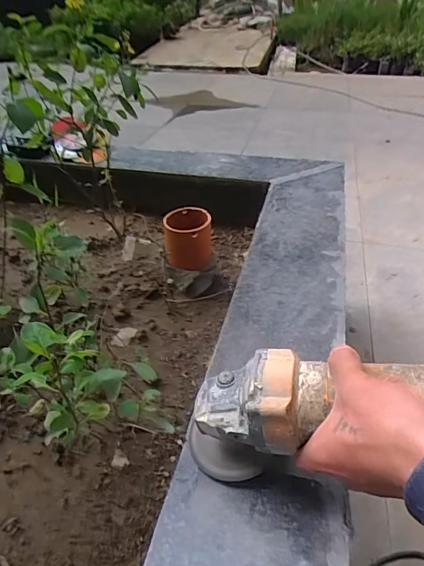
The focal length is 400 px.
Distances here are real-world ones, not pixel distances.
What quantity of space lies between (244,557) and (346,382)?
16.2cm

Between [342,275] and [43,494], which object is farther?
[342,275]

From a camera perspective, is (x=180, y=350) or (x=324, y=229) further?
(x=324, y=229)

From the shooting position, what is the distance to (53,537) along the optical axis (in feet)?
1.359

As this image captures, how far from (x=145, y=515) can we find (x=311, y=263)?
40.8 cm

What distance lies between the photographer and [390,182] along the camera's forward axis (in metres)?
1.789

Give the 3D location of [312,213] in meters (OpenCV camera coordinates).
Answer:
(0.188, -0.129, 0.751)

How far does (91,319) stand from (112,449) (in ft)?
0.785

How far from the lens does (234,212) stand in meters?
0.931

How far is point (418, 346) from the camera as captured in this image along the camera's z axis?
1032 millimetres

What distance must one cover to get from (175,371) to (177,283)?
0.558ft

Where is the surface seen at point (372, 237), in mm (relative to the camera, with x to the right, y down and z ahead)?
(582, -165, 1460)

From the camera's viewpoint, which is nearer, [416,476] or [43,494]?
[416,476]

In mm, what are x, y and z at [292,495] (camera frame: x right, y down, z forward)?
(70, 184, 347)

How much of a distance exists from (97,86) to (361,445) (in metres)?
0.738

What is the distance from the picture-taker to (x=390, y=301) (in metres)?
1.165

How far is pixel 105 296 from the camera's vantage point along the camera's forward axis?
0.706m

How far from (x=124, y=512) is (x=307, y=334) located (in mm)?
290

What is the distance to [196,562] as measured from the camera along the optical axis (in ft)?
1.016

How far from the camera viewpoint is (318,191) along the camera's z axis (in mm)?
831

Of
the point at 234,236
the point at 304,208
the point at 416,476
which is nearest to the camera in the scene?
the point at 416,476

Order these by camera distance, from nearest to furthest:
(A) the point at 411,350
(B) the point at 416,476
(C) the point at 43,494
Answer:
(B) the point at 416,476, (C) the point at 43,494, (A) the point at 411,350

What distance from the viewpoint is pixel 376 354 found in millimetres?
1018
